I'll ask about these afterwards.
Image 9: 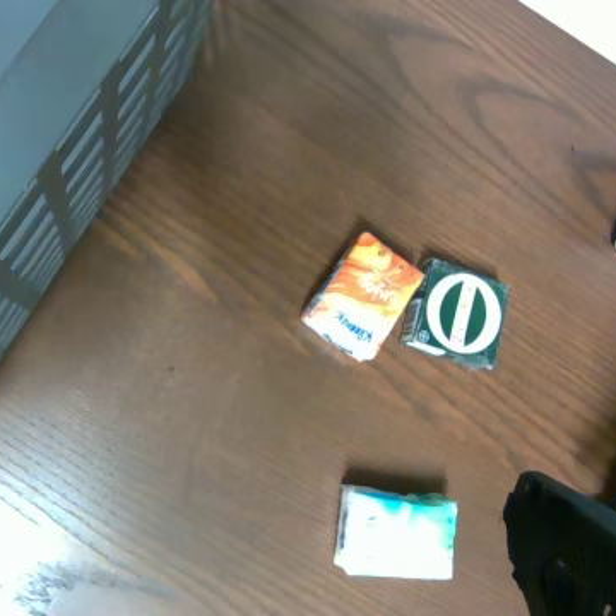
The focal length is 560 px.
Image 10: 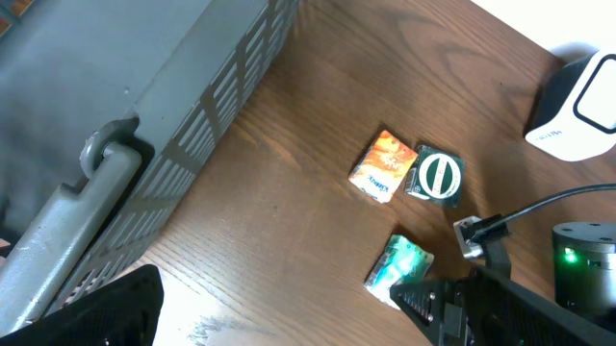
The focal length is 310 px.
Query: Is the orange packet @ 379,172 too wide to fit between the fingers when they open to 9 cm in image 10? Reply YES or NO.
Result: NO
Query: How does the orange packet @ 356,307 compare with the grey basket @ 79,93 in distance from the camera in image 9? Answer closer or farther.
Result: farther
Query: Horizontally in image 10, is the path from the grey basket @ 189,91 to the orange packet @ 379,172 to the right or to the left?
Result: right
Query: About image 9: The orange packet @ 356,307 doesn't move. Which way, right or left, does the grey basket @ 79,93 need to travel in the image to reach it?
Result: right
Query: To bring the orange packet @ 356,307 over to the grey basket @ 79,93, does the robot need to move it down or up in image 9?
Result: up
